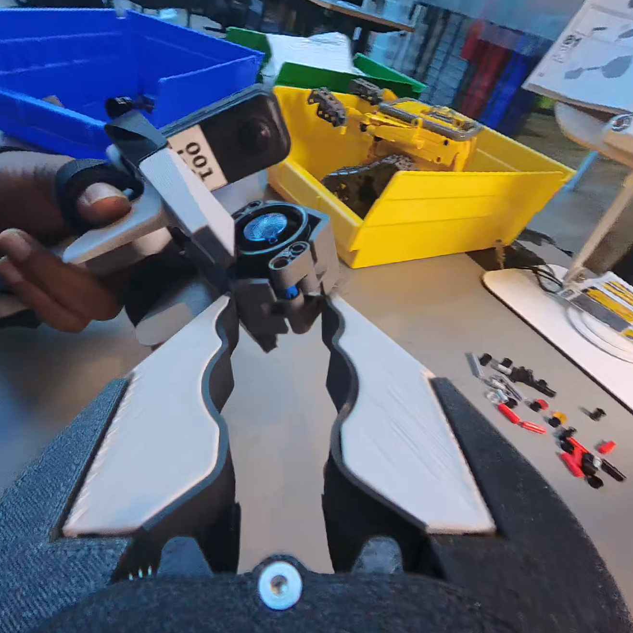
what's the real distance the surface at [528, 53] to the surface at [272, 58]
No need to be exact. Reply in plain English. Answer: I get 4.62 m.
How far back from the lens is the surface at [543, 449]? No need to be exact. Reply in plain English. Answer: It's about 0.27 m away.
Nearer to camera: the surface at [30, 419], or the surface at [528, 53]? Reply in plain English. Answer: The surface at [30, 419], I think.
